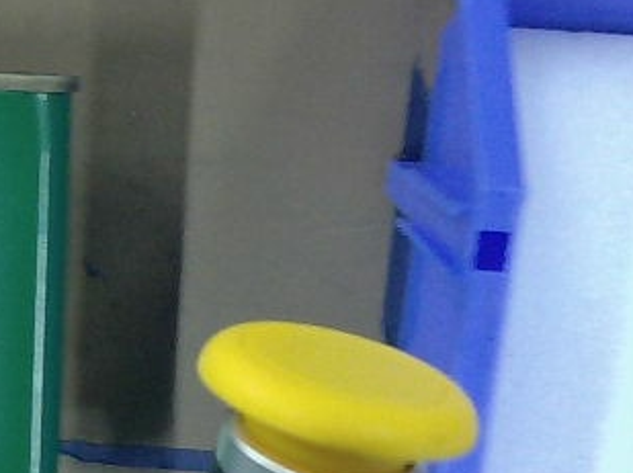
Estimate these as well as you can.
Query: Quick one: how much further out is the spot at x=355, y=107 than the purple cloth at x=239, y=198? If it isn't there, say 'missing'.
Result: missing
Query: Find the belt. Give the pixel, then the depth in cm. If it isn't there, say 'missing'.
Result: missing
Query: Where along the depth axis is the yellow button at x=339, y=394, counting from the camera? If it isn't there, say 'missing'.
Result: That's 14 cm.
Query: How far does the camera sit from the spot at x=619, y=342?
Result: 38 cm.
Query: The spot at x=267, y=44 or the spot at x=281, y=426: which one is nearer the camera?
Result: Looks like the spot at x=281, y=426.
